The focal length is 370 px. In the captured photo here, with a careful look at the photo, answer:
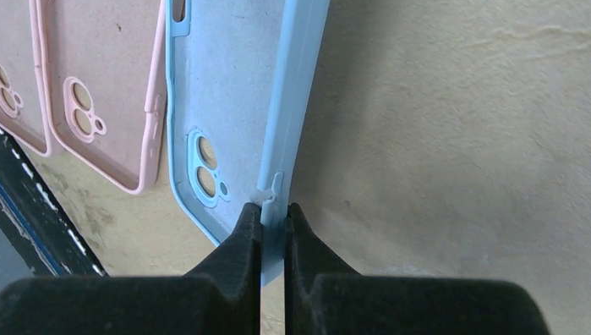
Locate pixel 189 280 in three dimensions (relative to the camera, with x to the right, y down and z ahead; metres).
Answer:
(-0.010, 0.011, 0.034)

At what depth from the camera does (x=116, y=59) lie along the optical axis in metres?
0.172

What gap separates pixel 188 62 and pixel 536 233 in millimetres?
140

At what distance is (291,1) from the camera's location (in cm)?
8.4

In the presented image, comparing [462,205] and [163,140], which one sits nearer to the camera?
[462,205]

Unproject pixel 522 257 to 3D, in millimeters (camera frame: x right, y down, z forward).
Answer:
(76, 30, 126)

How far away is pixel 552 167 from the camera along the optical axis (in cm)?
11.1

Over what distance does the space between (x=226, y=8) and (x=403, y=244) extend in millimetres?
110

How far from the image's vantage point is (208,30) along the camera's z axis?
0.450 ft

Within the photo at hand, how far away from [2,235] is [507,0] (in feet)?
1.404

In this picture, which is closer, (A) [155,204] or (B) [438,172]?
(B) [438,172]

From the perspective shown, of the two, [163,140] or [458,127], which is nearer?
[458,127]

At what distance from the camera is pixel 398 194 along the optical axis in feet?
0.451

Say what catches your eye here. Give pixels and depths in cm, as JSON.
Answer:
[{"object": "light-blue phone case", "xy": [234, 73], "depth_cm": 13.4}]

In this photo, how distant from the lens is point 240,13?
125mm

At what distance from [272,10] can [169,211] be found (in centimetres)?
13.5

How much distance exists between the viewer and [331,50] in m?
0.127

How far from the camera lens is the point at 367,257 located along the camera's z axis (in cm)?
15.6
